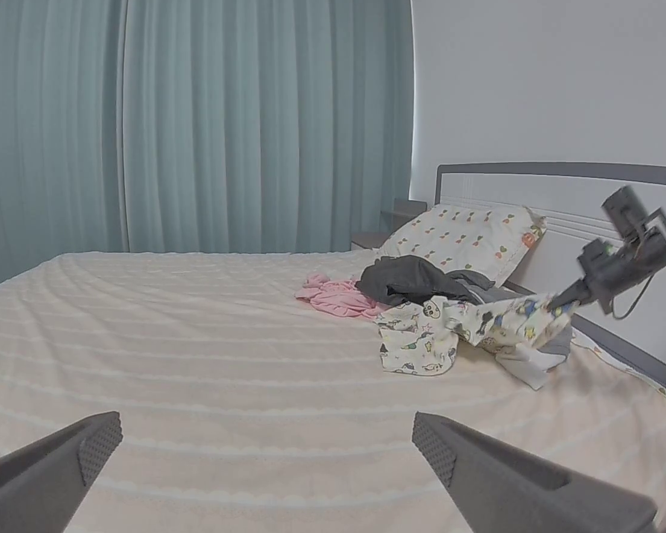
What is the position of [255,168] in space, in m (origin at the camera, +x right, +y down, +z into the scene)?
(-0.406, -0.534, 1.611)

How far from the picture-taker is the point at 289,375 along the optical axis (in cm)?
55.3

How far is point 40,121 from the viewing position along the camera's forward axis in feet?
3.770

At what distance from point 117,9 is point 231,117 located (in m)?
0.953

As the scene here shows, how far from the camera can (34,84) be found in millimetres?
1078

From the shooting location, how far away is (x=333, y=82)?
5.309 ft

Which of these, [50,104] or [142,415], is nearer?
[142,415]

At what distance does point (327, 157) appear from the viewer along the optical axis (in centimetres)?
172.3

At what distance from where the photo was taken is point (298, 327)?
2.465ft

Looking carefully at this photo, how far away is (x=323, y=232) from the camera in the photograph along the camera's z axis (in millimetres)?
1850

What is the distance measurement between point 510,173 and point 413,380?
36.72 inches

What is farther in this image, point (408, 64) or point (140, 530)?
point (408, 64)

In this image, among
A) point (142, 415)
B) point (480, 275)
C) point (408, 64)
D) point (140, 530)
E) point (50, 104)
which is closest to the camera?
point (140, 530)

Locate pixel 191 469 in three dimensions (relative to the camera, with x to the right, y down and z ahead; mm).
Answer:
(-165, 257, 319)

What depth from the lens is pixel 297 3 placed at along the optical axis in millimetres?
1444

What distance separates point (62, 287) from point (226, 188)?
3.205 feet

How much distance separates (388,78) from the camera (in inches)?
68.31

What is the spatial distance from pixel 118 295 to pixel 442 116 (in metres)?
1.696

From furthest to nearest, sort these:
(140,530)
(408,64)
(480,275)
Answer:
(408,64) → (480,275) → (140,530)

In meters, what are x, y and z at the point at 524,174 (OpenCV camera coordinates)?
(0.695, -0.319, 1.042)

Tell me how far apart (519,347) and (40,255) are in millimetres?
2247

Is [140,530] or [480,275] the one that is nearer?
[140,530]

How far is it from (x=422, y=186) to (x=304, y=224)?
0.724 m
